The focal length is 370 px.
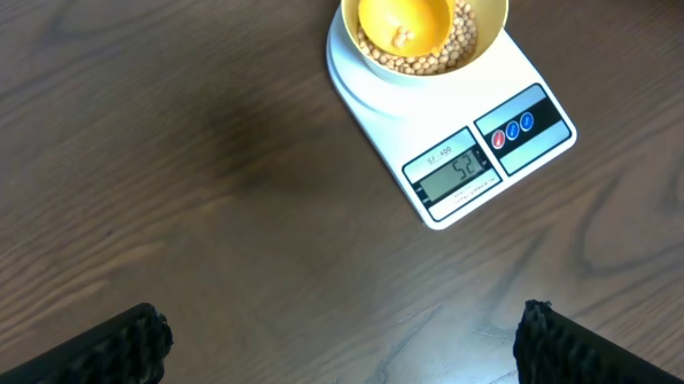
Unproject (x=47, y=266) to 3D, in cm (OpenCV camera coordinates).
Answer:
(-26.4, 6.7, 33.1)

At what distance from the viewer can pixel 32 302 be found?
32.6 cm

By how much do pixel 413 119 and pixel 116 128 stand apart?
0.28m

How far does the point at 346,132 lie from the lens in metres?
0.34

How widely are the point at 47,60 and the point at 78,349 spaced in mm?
423

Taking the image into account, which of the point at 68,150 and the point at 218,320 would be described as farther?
the point at 68,150

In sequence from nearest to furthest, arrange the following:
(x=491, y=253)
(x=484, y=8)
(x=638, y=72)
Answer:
1. (x=484, y=8)
2. (x=491, y=253)
3. (x=638, y=72)

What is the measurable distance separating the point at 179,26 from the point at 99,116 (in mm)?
117

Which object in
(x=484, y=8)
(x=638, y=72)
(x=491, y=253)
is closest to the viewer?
(x=484, y=8)

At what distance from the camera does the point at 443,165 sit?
30.9 centimetres

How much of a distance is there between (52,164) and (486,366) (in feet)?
1.40

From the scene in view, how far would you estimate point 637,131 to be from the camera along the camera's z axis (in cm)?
32.6

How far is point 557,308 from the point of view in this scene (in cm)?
30.2

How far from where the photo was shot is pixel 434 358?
300mm

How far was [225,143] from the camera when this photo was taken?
0.34 m

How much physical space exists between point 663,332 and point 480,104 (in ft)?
0.78

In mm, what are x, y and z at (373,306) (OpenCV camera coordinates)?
(26, 96, 310)

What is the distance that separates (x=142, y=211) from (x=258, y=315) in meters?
0.14

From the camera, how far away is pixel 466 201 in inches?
12.09

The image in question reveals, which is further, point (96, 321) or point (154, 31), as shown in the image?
point (154, 31)

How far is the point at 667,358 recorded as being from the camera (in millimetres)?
291

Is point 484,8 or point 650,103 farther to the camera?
point 650,103

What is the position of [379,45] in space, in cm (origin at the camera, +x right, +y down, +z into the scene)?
(2.8, -10.9, 27.8)
